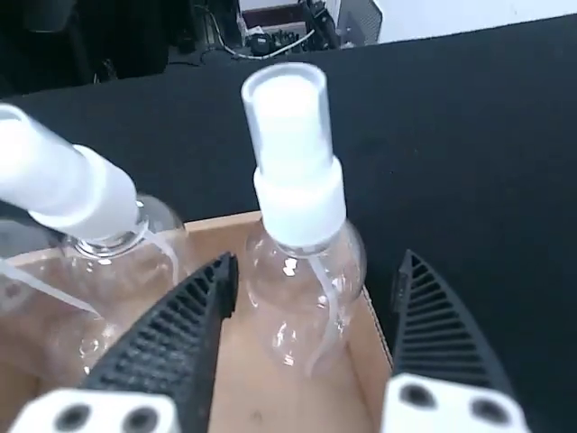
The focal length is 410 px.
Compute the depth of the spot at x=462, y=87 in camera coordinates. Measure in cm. 32.4cm
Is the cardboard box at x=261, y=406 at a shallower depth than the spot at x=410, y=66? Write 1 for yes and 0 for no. 1
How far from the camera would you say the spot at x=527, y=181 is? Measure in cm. 26.8cm
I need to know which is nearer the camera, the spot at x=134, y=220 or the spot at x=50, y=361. the spot at x=134, y=220
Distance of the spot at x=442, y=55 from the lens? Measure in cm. 34.3cm
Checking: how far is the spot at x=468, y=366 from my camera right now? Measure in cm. 8.5cm
